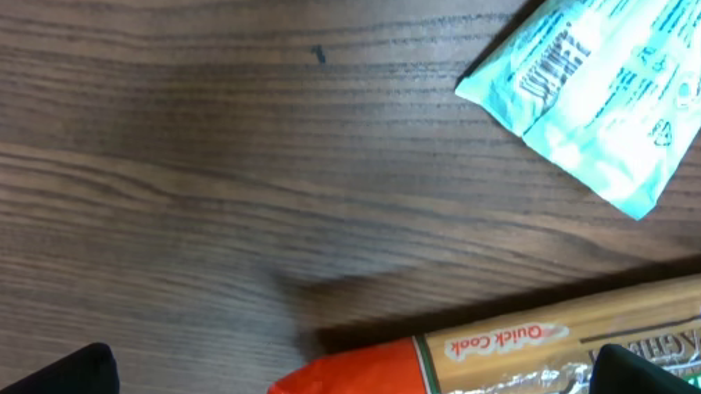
**How far does the surface at (x=615, y=317) lie from the point of view of this shot? Use inches. No need to be exact.**
8 inches

**Work out whether the surface at (x=673, y=113) or the surface at (x=271, y=350) is the more distant one.**
The surface at (x=271, y=350)

**camera to the surface at (x=285, y=147) distance pls
Use inches. No need to be exact.**
8 inches

**How much distance separates the camera from the surface at (x=555, y=335)? Use inches. No need to be exact.**
7 inches

**How far away does the surface at (x=424, y=167) sit from the point where this was shot? Use inches. No need to be exact.**
8 inches

**Measure how far the surface at (x=285, y=147) and the surface at (x=555, y=335) are from each other. Use inches. No need to be exact.**
5 inches

**From this vantage point, how far off is the surface at (x=210, y=52)? Use inches. No need to be exact.**
7 inches

